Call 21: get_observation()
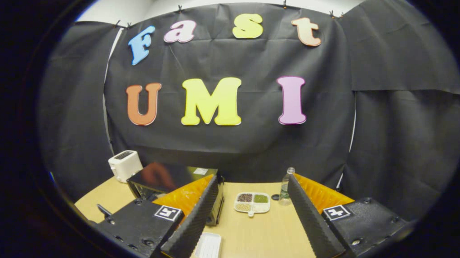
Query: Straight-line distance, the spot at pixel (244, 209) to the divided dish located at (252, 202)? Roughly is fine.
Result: Roughly 6cm.
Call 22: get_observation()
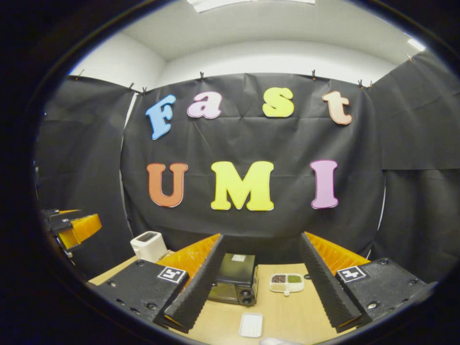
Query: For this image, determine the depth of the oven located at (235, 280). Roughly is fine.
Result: Roughly 37cm.
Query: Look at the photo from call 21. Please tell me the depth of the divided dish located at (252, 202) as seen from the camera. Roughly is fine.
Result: Roughly 55cm.
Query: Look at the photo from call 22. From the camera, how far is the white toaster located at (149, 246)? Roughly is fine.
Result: Roughly 65cm.
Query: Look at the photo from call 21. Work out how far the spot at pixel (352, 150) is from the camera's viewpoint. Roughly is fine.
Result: Roughly 62cm.
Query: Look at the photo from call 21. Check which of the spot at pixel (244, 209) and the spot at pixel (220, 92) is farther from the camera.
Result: The spot at pixel (220, 92).
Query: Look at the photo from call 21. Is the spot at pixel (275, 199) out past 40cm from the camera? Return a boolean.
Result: True
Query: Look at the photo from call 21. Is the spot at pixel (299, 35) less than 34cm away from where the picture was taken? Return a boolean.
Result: False
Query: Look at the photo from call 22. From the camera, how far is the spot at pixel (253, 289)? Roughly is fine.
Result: Roughly 34cm.
